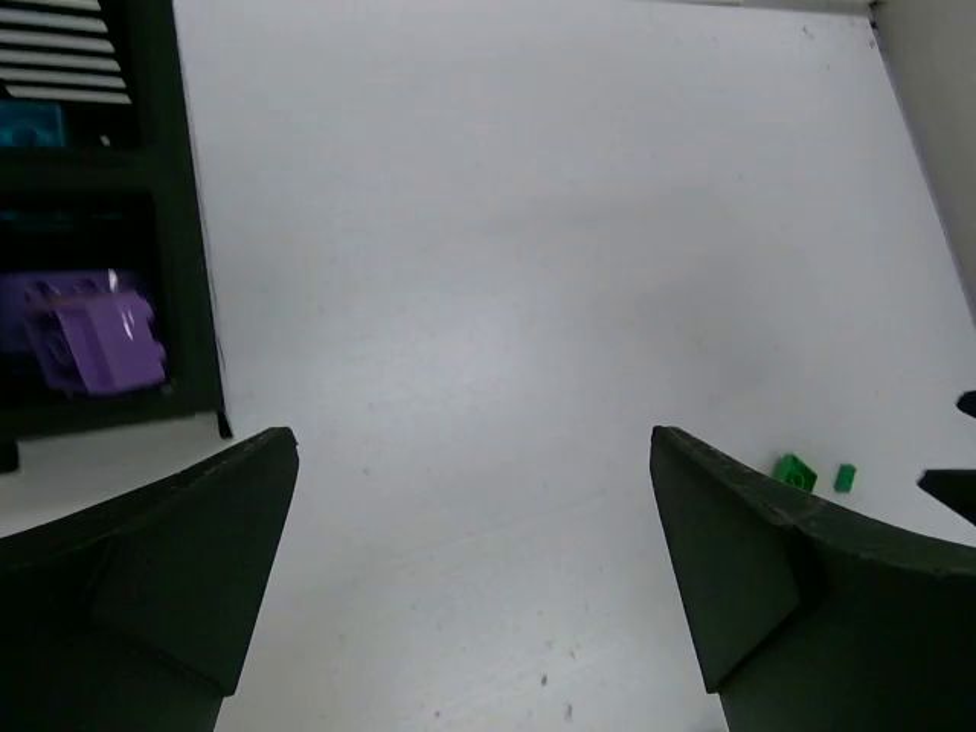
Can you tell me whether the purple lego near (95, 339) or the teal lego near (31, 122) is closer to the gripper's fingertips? The purple lego
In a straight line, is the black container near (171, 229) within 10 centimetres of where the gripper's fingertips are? No
